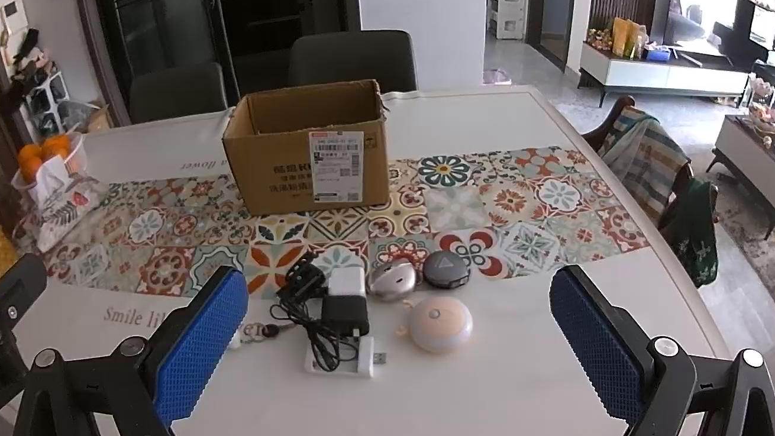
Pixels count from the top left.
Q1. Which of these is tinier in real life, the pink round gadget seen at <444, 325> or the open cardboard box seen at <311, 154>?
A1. The pink round gadget

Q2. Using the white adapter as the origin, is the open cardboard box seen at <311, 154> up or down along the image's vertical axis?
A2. Up

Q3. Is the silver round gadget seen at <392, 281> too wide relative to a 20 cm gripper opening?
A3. No

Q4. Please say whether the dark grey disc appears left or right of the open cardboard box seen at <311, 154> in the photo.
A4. Right

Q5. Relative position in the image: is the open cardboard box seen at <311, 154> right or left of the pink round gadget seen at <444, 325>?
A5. Left

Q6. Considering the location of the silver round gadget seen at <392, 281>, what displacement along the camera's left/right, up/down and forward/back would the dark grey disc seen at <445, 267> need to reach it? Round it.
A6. 7 cm to the left, 1 cm down, 1 cm back

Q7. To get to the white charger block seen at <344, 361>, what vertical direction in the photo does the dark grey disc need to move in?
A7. Down

